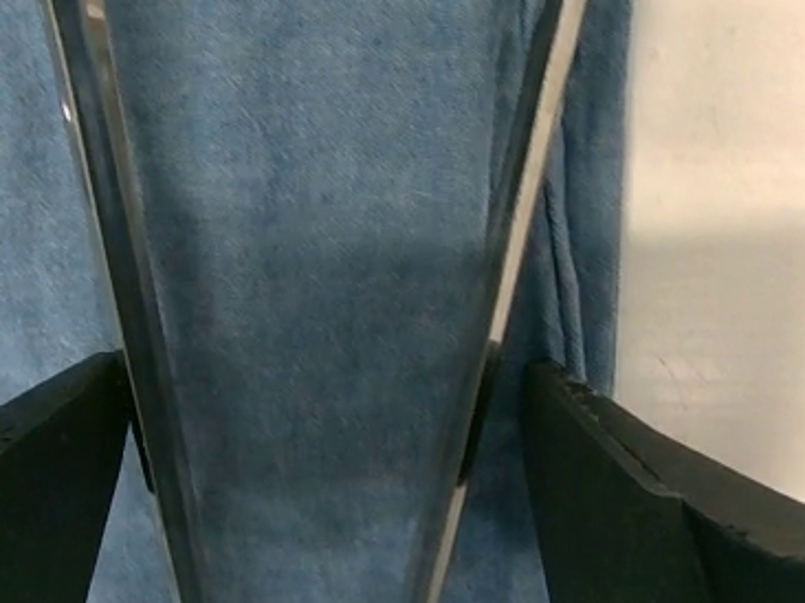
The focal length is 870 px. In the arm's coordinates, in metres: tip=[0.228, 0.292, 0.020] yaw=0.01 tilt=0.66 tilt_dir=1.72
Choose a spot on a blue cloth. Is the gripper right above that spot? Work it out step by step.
Blue cloth: at (291, 12)
Where the gripper would land: (320, 379)
Error right in the picture ≈ -0.002 m
Error up in the picture ≈ 0.061 m
Picture right, in the arm's axes = (cos(yaw), sin(yaw)) = (cos(0.01), sin(0.01)) = (1.000, 0.010)
Picture up, in the arm's axes = (-sin(yaw), cos(yaw)) = (-0.010, 1.000)
Move = error right × picture right + error up × picture up = -0.002 × (1.000, 0.010) + 0.061 × (-0.010, 1.000) = (-0.003, 0.061) m
New position = tip + move = (0.228, 0.292) + (-0.003, 0.061) = (0.225, 0.353) m
Length of the move = √((-0.003)² + 0.061²) = 0.061 m
Lined up (within 0.02 m)? 0.061 ≥ 0.02, so no
